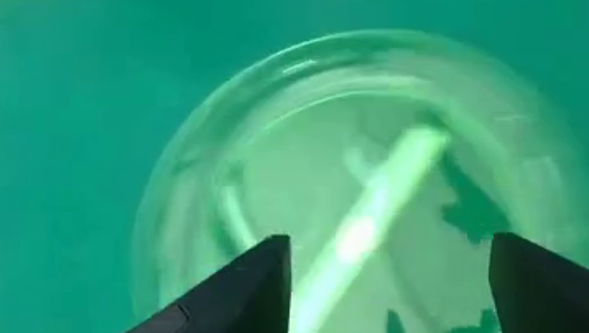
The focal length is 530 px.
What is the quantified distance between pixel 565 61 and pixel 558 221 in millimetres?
61

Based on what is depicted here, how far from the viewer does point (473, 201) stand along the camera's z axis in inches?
7.25

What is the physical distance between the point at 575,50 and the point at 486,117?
4.3 centimetres

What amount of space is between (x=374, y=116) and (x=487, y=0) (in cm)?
6.6

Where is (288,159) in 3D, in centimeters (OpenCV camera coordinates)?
(-0.2, -0.3, 20.8)

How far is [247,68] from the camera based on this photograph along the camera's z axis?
0.228m

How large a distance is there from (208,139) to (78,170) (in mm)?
59

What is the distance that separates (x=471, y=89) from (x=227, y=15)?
0.113m

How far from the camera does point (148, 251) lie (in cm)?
21.0

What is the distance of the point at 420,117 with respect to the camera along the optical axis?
0.199m

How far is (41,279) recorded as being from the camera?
8.58 inches

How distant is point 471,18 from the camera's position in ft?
0.682

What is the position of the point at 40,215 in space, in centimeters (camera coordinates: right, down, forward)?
(-10.5, 2.0, 23.0)

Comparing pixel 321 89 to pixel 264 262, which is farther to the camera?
pixel 321 89

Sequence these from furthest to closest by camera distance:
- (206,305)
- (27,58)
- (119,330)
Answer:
(27,58), (119,330), (206,305)

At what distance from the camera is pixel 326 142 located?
0.206 meters

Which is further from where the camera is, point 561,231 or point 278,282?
point 561,231

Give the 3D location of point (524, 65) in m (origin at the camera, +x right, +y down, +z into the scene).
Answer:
(0.087, -0.038, 0.195)

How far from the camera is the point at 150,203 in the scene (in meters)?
0.217

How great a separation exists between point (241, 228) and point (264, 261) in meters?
0.112

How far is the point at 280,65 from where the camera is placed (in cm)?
22.4

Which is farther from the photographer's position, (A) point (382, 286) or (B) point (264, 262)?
(A) point (382, 286)

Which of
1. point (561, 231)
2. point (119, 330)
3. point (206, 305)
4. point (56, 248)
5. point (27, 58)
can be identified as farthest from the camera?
point (27, 58)
